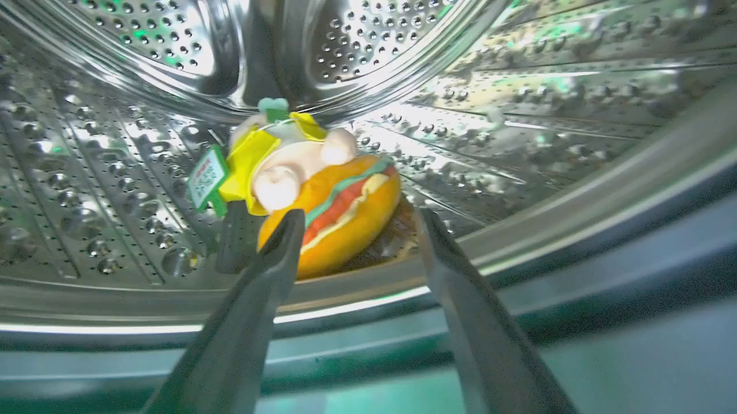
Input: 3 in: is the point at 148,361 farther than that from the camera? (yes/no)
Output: Yes
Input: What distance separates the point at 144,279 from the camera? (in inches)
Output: 5.9
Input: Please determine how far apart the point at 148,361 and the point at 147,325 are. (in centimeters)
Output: 1.7
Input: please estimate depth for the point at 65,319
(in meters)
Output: 0.118
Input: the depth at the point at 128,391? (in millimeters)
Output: 119
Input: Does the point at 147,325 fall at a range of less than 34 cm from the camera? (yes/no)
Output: Yes
